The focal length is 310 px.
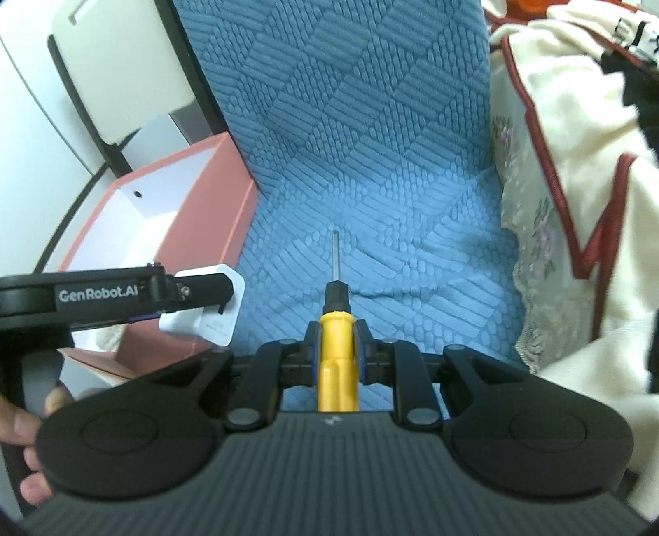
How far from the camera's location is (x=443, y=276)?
306 mm

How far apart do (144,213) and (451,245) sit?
1.812 feet

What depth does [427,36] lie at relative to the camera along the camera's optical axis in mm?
257

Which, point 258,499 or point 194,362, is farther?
point 194,362

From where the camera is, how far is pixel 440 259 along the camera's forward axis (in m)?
0.322

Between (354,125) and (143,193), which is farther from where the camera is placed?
(143,193)

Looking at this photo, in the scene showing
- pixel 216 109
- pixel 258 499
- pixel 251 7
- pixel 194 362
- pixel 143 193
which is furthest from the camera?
pixel 143 193

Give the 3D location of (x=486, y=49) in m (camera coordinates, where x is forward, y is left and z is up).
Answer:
(0.248, -0.168, 0.239)

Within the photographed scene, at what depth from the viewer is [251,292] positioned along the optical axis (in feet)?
1.196

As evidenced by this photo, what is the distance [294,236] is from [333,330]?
0.916ft

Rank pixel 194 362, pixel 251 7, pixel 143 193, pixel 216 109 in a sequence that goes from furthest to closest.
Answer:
pixel 143 193 > pixel 216 109 > pixel 251 7 > pixel 194 362

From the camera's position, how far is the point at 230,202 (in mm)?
378

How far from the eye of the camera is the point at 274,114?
350mm

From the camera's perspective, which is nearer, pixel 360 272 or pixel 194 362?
pixel 194 362

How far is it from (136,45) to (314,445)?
517 millimetres

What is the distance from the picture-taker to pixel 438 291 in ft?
0.970

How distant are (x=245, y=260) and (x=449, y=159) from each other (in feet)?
0.981

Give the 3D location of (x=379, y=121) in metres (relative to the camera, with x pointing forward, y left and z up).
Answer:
(0.344, -0.053, 0.173)

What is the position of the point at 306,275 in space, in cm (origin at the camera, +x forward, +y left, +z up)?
(36.1, 3.5, -1.5)

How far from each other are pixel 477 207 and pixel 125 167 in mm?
654

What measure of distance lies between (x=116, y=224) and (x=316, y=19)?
0.484m

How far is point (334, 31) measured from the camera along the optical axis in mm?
270

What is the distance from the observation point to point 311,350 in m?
0.100
